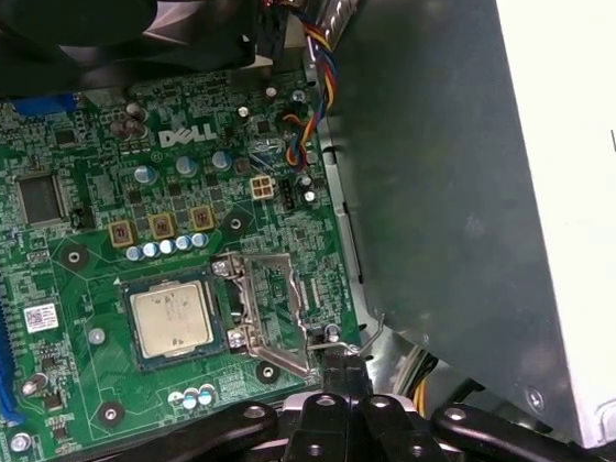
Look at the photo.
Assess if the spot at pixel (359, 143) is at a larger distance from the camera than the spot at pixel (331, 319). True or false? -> false
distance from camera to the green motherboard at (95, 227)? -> 20.6 cm, roughly.
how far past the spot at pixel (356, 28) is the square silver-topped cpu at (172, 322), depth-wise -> My estimate is 4.2 cm.
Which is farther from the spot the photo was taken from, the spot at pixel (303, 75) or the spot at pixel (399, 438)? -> The spot at pixel (303, 75) is further.
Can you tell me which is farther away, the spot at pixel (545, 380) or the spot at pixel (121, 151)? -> The spot at pixel (121, 151) is deeper.
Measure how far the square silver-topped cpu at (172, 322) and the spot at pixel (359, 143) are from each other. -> Looks like 11.9 cm.
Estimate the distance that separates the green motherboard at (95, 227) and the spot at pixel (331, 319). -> Best guess: 12.2 cm.
